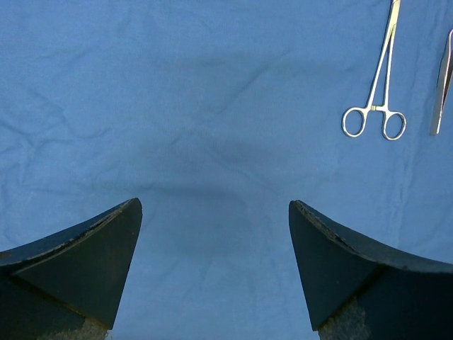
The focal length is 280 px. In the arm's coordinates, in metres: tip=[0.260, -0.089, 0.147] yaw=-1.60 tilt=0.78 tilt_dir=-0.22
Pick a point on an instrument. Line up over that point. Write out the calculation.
Instrument: at (364, 111)
Where the gripper would land: (198, 174)
Offset right in the image ≈ 0.175 m
Offset up in the image ≈ 0.064 m
Image right, in the arm's axes = (cos(yaw), sin(yaw)) = (cos(-1.60), sin(-1.60)) = (-0.029, -1.000)
Image up, in the arm's axes = (-sin(yaw), cos(yaw)) = (1.000, -0.029)
Move = offset right × image right + offset up × image up = 0.175 × (-0.029, -1.000) + 0.064 × (1.000, -0.029) = (0.059, -0.177) m
New position = tip + move = (0.260, -0.089) + (0.059, -0.177) = (0.319, -0.266) m
Distance to move = √(0.059² + (-0.177)²) = 0.187 m
Lined up before moving (within 0.02 m)? 0.187 ≥ 0.02, so no
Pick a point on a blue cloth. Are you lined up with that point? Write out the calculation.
Blue cloth: at (200, 109)
Where the gripper would land: (198, 174)
Offset right in the image ≈ 0.002 m
Offset up in the image ≈ 0.062 m
Image right, in the arm's axes = (cos(yaw), sin(yaw)) = (cos(-1.60), sin(-1.60)) = (-0.029, -1.000)
Image up, in the arm's axes = (-sin(yaw), cos(yaw)) = (1.000, -0.029)
Move = offset right × image right + offset up × image up = 0.002 × (-0.029, -1.000) + 0.062 × (1.000, -0.029) = (0.062, -0.004) m
New position = tip + move = (0.260, -0.089) + (0.062, -0.004) = (0.322, -0.093) m
Distance to move = √(0.062² + (-0.004)²) = 0.062 m
Lined up (within 0.02 m)? 0.062 ≥ 0.02, so no
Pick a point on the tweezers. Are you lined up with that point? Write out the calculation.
Tweezers: at (446, 71)
Where the gripper would land: (198, 174)
Offset right in the image ≈ 0.270 m
Offset up in the image ≈ 0.110 m
Image right, in the arm's axes = (cos(yaw), sin(yaw)) = (cos(-1.60), sin(-1.60)) = (-0.029, -1.000)
Image up, in the arm's axes = (-sin(yaw), cos(yaw)) = (1.000, -0.029)
Move = offset right × image right + offset up × image up = 0.270 × (-0.029, -1.000) + 0.110 × (1.000, -0.029) = (0.102, -0.273) m
New position = tip + move = (0.260, -0.089) + (0.102, -0.273) = (0.362, -0.362) m
Distance to move = √(0.102² + (-0.273)²) = 0.291 m
Lined up (within 0.02 m)? 0.291 ≥ 0.02, so no
